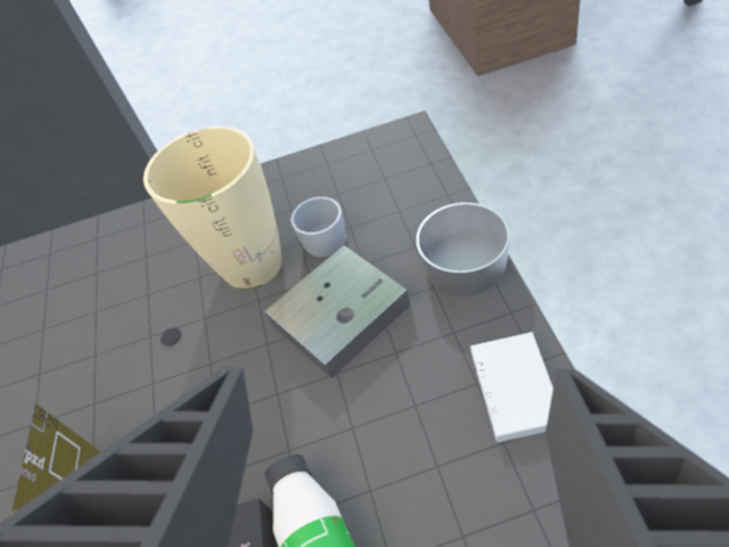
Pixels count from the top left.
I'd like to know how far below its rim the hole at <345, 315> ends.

1.1 centimeters

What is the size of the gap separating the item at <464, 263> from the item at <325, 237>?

7.7 centimeters

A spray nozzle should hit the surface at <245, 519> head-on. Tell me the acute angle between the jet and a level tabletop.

90 deg

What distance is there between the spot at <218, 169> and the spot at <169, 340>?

15.9 centimeters

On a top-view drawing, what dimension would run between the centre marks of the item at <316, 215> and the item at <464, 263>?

14.0 centimeters

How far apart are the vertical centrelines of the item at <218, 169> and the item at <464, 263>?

20.4 centimeters

